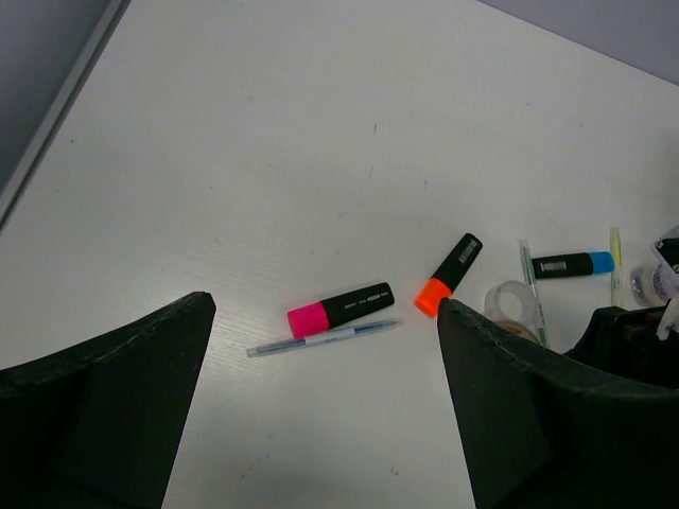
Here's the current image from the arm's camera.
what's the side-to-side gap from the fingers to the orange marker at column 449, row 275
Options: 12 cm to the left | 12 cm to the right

12 cm to the right

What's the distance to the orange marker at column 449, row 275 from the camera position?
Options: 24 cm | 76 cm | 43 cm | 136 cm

43 cm

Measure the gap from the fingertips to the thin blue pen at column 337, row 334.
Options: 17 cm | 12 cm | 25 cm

25 cm

